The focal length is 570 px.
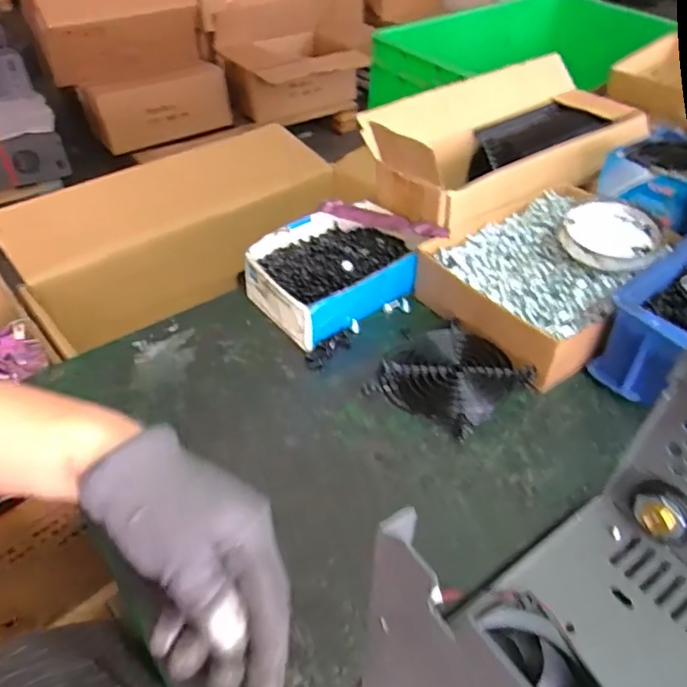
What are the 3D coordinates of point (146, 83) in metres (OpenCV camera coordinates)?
(-0.734, -0.968, 2.128)

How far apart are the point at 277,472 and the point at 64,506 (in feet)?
0.896

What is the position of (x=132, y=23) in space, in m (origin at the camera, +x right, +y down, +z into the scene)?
(-0.729, -1.106, 1.975)

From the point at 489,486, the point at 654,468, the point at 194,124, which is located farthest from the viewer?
the point at 194,124

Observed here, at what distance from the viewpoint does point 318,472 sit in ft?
1.355

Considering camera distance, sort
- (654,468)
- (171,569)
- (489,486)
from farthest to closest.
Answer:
(489,486) > (654,468) > (171,569)

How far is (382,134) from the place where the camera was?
0.519 m

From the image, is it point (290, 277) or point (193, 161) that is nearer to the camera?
point (290, 277)

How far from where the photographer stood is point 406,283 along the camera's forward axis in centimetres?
53.6

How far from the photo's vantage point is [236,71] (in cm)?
230.1

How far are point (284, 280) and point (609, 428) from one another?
298mm

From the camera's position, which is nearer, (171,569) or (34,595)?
(171,569)

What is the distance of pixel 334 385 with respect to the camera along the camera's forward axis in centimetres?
47.8

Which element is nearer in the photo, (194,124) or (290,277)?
(290,277)

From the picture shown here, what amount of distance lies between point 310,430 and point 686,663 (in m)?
0.271

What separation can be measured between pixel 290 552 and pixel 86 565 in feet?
1.210

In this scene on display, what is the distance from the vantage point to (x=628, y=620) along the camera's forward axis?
32.4cm

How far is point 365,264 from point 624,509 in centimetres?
30.0

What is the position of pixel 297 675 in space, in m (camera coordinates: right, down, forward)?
(-0.025, 0.184, 0.316)

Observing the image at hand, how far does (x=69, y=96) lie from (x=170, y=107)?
43.7 centimetres

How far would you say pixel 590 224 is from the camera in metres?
0.548

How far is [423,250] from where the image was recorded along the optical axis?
51.8 centimetres

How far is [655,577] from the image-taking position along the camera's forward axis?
0.341 m
